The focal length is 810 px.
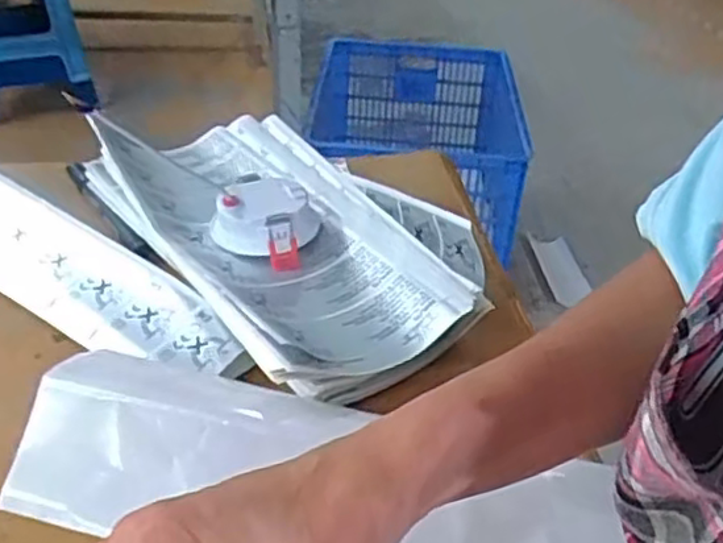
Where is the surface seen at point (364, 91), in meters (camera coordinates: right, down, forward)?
(0.008, -0.515, 2.325)

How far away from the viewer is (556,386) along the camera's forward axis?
30.3cm

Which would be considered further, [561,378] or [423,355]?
[423,355]

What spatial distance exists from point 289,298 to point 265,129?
0.763 ft

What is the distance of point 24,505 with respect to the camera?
39.0 centimetres

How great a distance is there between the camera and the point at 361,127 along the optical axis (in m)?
2.362

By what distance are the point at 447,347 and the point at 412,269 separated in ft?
0.182

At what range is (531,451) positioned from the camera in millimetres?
306

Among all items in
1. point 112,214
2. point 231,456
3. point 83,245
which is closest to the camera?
point 231,456

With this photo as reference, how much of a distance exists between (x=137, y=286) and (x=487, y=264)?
0.740 ft

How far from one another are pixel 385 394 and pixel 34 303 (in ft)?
0.751

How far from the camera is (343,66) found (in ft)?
7.430

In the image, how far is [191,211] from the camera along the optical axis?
0.577 metres

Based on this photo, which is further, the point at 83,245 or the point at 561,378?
the point at 83,245

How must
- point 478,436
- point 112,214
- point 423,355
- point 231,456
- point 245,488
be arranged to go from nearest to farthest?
point 245,488 → point 478,436 → point 231,456 → point 423,355 → point 112,214

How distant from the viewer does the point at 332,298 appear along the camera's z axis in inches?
19.86

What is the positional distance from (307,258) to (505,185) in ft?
3.993

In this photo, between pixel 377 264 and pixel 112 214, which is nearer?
pixel 377 264

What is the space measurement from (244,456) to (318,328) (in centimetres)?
10.4

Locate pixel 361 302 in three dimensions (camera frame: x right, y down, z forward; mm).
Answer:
(0, 19, 500)

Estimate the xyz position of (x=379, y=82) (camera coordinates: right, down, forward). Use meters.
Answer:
(0.053, -0.543, 2.333)

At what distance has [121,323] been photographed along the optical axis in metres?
0.495

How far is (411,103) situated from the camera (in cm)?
238.0
